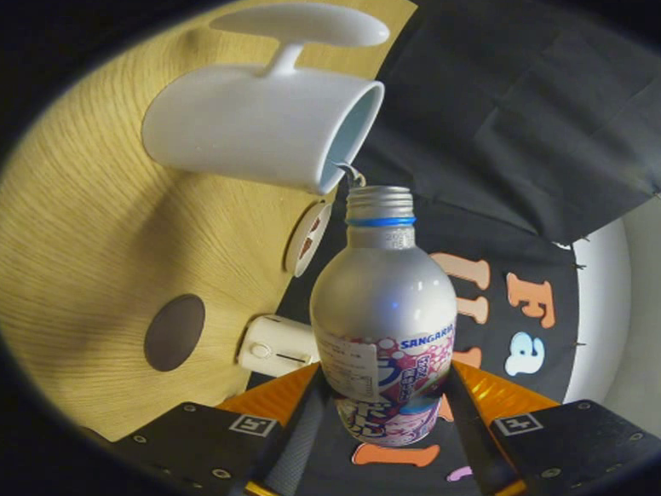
Measured from the camera, the surface at [194, 251] is 22.2 cm away.
The difference in camera distance, the surface at [502, 230] minus the metal juice bottle seen at [385, 307], is 85.7 cm.
Along the camera's viewing axis, the surface at [328, 342] is 10.7 cm out.
The camera is separated from the surface at [282, 396] by 10.3 cm.
